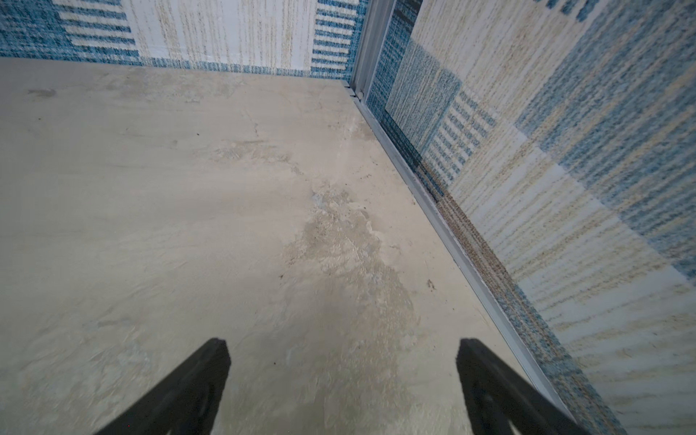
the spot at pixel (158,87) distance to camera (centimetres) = 31.5
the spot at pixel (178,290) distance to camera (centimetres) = 18.0
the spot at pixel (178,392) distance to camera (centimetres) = 7.0
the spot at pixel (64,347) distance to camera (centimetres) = 14.7
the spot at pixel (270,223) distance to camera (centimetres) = 23.4
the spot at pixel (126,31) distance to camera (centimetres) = 33.5
